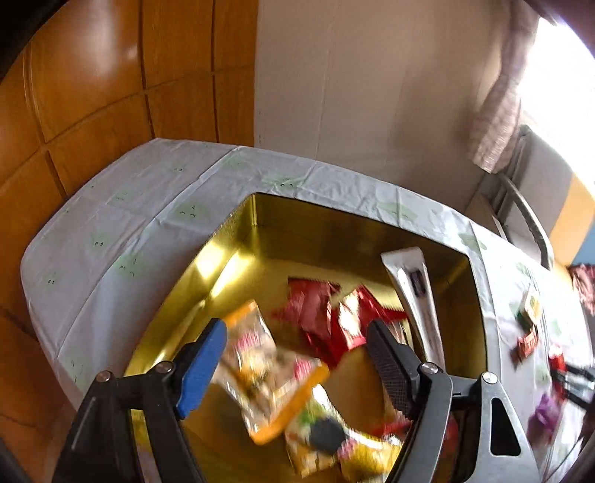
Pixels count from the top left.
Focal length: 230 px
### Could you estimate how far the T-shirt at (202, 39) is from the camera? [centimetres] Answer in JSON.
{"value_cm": null}

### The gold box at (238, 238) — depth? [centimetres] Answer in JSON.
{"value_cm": 25.9}

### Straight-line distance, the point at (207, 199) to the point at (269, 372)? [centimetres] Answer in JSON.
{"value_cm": 27.8}

